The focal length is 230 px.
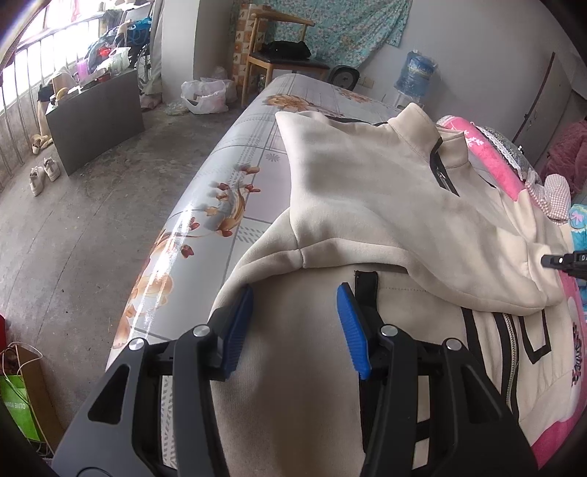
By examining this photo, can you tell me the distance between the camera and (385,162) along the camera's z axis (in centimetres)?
23.9

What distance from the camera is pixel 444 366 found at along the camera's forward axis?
0.057 meters

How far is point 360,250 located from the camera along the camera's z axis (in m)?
0.148

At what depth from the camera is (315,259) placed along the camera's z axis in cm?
14.4

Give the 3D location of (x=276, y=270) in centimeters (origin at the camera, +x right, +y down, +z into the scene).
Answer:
(-1.1, 2.2, 13.2)

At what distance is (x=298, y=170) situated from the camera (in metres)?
0.179

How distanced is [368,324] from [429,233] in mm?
148

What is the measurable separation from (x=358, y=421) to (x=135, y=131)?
148.4 cm

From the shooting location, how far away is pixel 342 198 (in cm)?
17.0

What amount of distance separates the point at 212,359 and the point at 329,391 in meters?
0.071

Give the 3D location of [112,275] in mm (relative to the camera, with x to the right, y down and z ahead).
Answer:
(-592, 135, 542)

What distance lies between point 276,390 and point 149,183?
973mm

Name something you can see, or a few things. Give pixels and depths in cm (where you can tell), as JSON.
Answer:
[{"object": "flower-print tabletop", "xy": [234, 176], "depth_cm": 19.2}, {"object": "dark cabinet", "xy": [95, 118]}, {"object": "wooden chair", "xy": [279, 62], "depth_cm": 94.9}, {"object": "cream zip-up sweatshirt", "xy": [367, 205], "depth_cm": 17.6}, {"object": "water jug", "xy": [418, 73]}]

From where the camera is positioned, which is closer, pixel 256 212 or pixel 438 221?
pixel 256 212

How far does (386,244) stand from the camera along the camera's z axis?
15.0 cm

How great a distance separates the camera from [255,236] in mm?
158

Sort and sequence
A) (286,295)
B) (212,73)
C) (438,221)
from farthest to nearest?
(212,73)
(438,221)
(286,295)

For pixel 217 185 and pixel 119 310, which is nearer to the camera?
pixel 217 185
